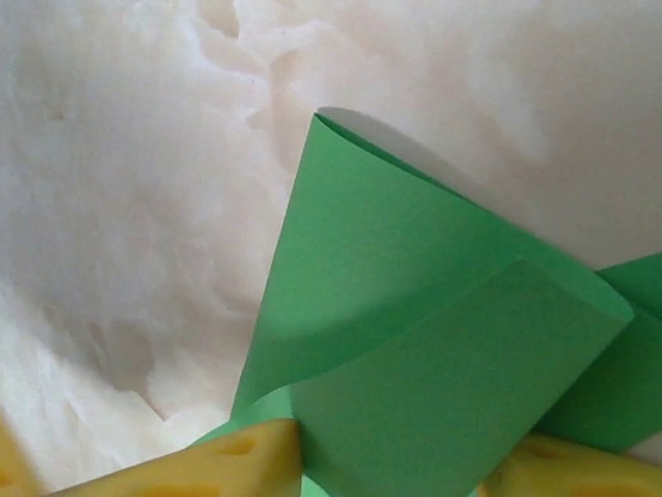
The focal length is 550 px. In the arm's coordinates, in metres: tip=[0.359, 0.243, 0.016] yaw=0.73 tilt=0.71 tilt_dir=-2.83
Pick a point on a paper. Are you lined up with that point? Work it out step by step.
Paper: at (425, 332)
Spot straight below the gripper: (403, 447)
Offset right in the picture: about 0.008 m
Offset up in the picture: about 0.024 m
Picture right, in the arm's axes = (cos(yaw), sin(yaw)) = (cos(0.73), sin(0.73)) = (0.745, 0.667)
Picture up, in the arm's axes = (-sin(yaw), cos(yaw)) = (-0.667, 0.745)
Move = offset right * picture right + offset up * picture up = 0.008 * (0.745, 0.667) + 0.024 * (-0.667, 0.745) = (-0.010, 0.023) m
Target = tip + move = (0.359, 0.243) + (-0.010, 0.023) = (0.349, 0.266) m
Length of the move = sqrt((-0.010)^2 + 0.023^2) = 0.025 m
Lined up (within 0.02 m)? 0.025 >= 0.02, so no
